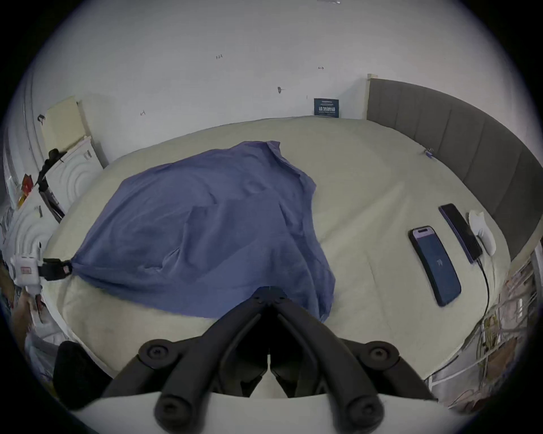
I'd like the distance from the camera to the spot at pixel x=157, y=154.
~647 mm
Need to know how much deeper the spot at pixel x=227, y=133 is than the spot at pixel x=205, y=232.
~438 mm
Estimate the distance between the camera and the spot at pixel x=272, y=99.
~831 mm
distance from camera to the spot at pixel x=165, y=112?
~792 mm
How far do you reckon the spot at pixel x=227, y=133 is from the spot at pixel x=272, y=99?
~428 mm
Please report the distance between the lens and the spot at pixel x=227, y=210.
~277 mm
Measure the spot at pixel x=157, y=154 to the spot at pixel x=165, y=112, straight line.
~448 mm
